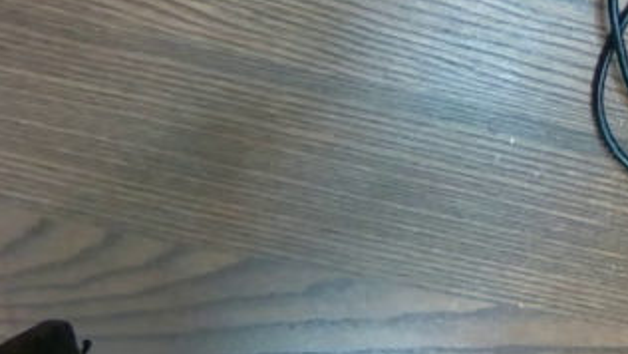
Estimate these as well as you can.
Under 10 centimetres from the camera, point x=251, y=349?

no

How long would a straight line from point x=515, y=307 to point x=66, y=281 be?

about 211 millimetres

